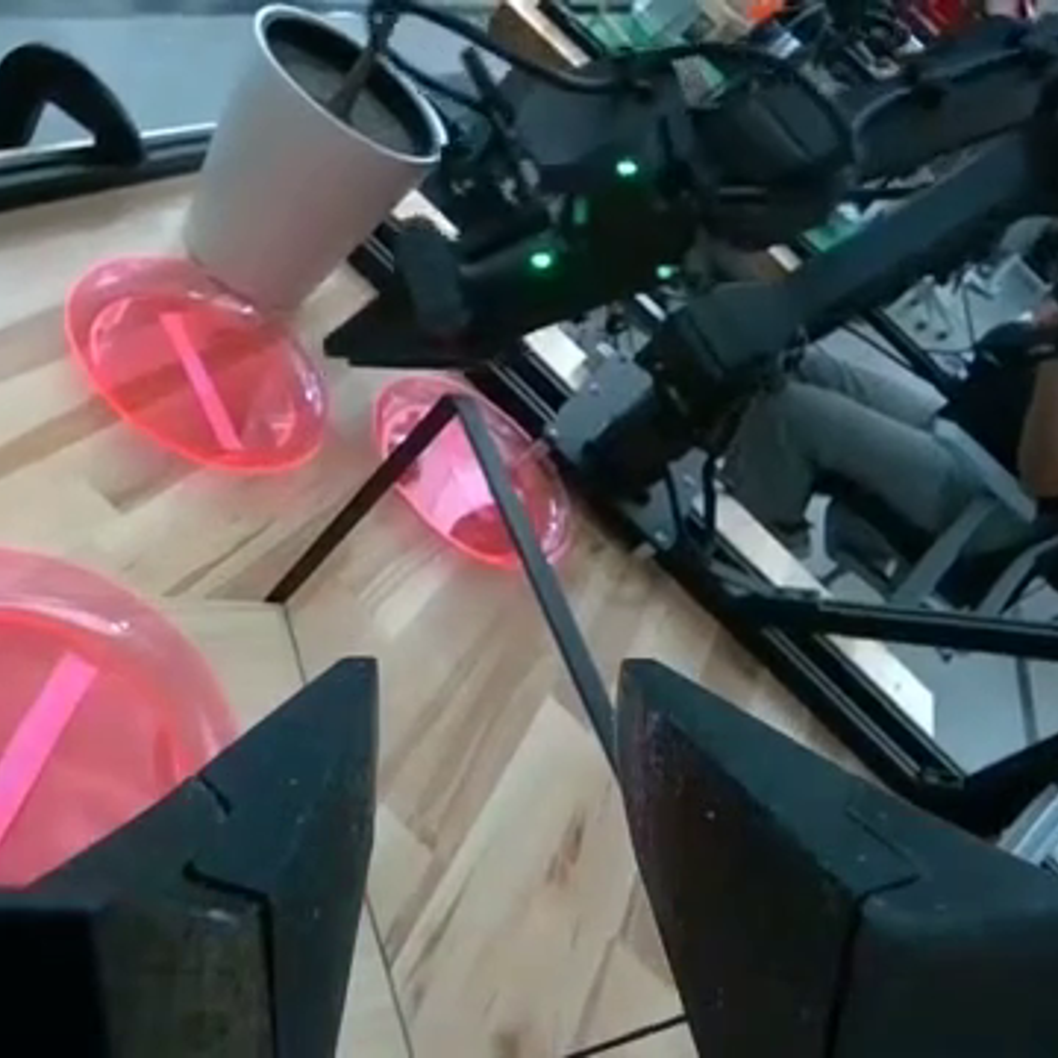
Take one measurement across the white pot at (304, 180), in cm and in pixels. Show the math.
True size ≈ 10.6 cm
Edges: (224, 112), (372, 228)
Apparent size = √((372 - 224)² + (228 - 112)²) = 188 px
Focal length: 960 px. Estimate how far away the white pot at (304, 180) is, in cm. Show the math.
Depth = focal length × true size / apparent size = 960 × 10.6 / 188 = 54.1 cm
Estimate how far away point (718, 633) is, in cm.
71.8
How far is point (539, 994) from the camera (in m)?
0.430
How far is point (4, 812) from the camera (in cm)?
29.5
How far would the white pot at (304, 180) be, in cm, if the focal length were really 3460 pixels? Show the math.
Depth = focal length × true size / apparent size = 3460 × 10.6 / 188 = 195.1 cm
